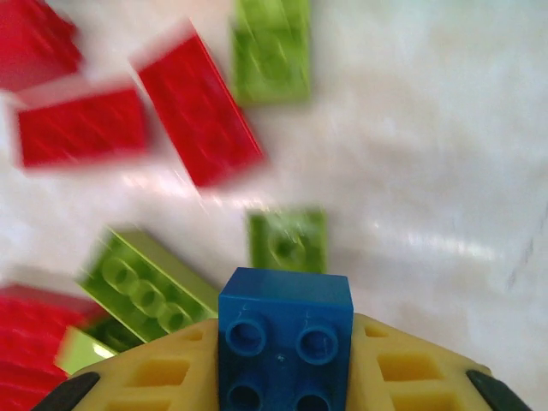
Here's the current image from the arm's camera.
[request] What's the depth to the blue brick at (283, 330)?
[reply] 7.5 cm.
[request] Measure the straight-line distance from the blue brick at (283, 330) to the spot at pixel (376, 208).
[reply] 9.1 cm.
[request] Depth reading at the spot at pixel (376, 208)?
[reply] 15.0 cm.
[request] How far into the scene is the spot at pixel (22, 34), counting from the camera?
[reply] 14.4 cm.
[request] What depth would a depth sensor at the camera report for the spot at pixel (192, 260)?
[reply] 16.5 cm.
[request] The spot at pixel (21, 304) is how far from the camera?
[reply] 16.2 cm.
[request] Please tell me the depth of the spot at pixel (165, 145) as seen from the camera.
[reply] 16.7 cm.
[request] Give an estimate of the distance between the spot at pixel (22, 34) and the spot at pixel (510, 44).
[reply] 20.9 cm.
